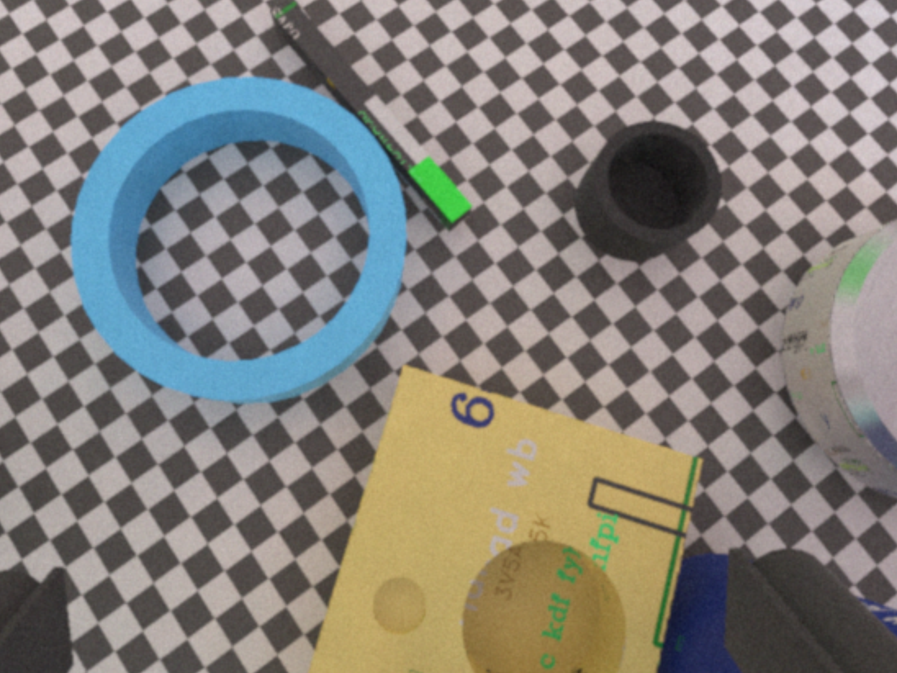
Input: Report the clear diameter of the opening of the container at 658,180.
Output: 30 mm
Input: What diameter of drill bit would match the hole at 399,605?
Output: 13 mm
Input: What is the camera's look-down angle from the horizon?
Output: 81°
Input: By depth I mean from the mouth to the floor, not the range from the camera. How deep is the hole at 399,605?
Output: 3 mm
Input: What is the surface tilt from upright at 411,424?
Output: 90°
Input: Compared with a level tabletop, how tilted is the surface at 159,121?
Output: 0°
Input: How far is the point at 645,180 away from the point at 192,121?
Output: 146 mm
